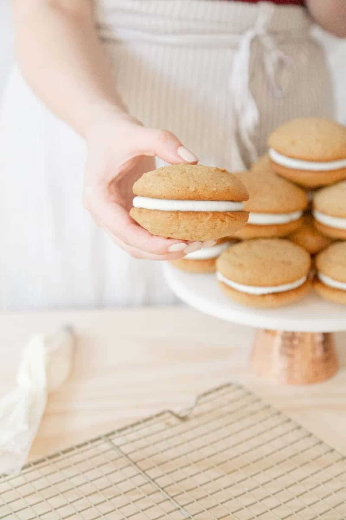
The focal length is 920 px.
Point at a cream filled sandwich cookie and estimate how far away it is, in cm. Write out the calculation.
Pixel: (190, 202)
Edges: (134, 200), (242, 205)
Span in the image = sqrt((242 - 134)^2 + (205 - 200)^2) = 108 px
Actual span: about 7.4 cm
Distance = focal length * actual span / span in the image = 920 * 7.4 / 108 = 63.0 cm
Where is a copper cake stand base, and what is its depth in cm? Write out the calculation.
Pixel: (294, 356)
Edges: (251, 354), (336, 359)
Span in the image = sqrt((336 - 251)^2 + (359 - 354)^2) = 85 px
Actual span: about 7.4 cm
Distance = focal length * actual span / span in the image = 920 * 7.4 / 85 = 80.1 cm
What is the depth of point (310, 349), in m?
0.791
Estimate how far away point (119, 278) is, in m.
0.992
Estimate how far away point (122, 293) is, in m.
1.004
